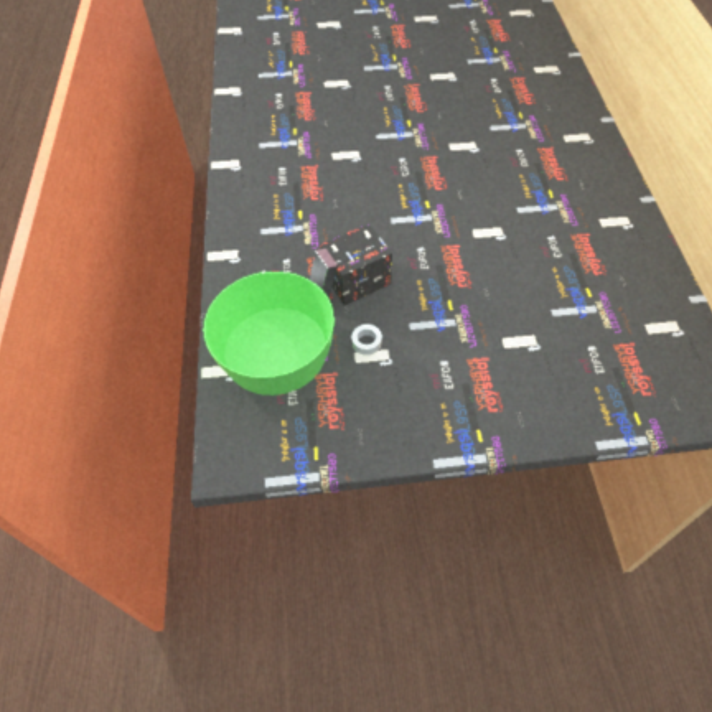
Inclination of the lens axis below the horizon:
58 deg
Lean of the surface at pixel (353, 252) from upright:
90 deg
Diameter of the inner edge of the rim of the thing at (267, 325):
7.7 inches
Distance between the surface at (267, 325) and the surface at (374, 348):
7.4 inches
